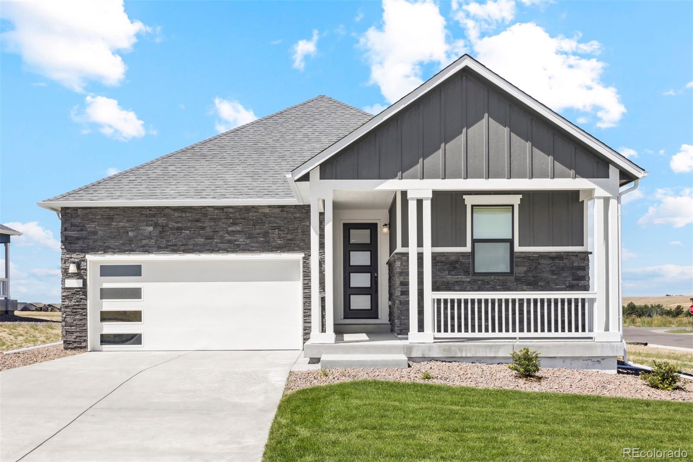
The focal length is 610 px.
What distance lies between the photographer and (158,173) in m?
15.0

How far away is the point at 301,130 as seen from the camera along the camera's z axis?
54.8 feet

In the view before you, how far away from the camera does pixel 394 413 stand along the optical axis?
7.67 meters

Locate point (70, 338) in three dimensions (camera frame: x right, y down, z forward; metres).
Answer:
(-6.41, 2.50, 14.10)

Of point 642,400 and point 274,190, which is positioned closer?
point 642,400

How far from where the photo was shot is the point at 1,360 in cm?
1266

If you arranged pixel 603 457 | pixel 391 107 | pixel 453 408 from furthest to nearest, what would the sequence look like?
pixel 391 107 > pixel 453 408 > pixel 603 457

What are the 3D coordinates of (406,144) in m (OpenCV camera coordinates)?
(1.09, -1.56, 11.04)

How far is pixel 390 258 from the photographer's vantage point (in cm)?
1347

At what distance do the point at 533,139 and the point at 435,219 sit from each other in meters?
2.52

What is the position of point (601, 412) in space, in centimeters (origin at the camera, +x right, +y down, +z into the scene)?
(340, 242, 808)

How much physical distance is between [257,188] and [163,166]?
113 inches

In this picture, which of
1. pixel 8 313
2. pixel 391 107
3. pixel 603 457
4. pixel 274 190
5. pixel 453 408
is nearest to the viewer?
pixel 603 457

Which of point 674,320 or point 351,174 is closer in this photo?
point 351,174

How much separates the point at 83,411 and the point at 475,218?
7.97 m

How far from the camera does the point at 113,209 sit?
551 inches

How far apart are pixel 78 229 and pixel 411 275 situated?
806 centimetres

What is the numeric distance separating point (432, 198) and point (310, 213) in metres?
2.51

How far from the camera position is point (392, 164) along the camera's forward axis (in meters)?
11.0

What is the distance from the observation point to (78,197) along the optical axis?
45.9ft

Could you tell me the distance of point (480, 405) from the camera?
8.22 meters

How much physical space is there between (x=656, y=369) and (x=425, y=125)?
5712 millimetres

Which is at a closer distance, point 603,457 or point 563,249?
point 603,457
